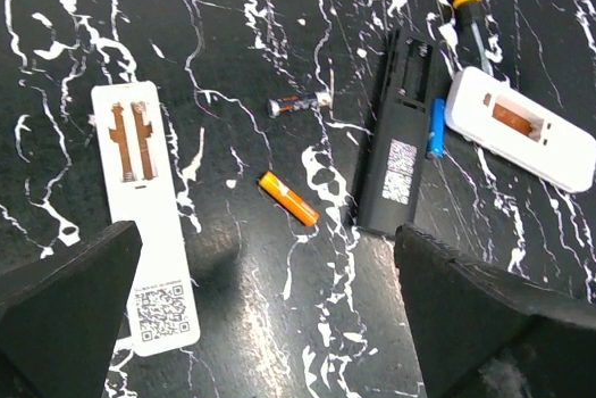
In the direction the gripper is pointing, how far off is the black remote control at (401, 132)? 13.5 centimeters
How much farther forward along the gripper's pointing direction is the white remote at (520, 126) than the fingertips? 16.2 centimeters
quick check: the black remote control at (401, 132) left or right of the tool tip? right
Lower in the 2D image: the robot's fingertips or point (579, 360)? point (579, 360)
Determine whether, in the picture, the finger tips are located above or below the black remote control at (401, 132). below
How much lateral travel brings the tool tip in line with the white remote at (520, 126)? right by 19.0 centimeters
